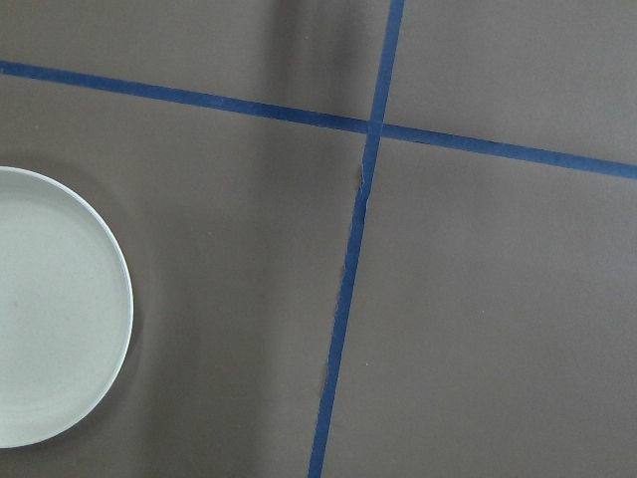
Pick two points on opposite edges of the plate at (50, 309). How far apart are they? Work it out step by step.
Physical span ≈ 17.9 cm
Edges: (67, 187), (67, 429)
Span in pixels = 429 - 187 = 242 px
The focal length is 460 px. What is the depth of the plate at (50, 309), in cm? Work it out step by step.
Distance from the camera = focal length × physical span / span in pixels = 460 × 17.9 / 242 = 34.0 cm
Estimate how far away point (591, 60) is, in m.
0.340
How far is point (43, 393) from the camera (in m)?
0.352
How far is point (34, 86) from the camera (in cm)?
35.0
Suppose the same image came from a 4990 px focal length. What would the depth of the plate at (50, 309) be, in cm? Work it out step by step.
Distance from the camera = focal length × physical span / span in pixels = 4990 × 17.9 / 242 = 369.1 cm
